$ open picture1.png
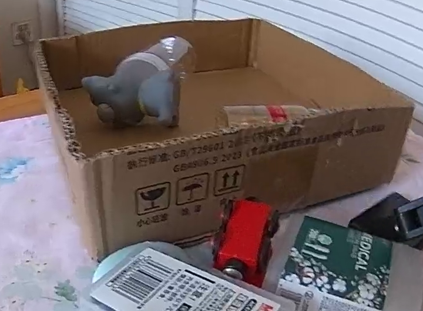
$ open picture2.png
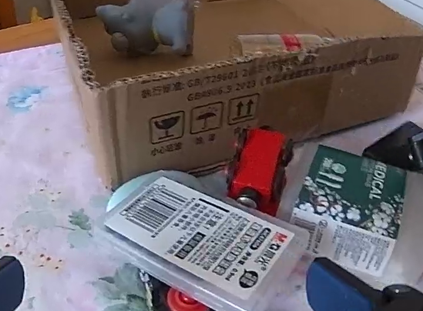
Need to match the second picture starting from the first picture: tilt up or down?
down
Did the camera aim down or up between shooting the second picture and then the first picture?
up
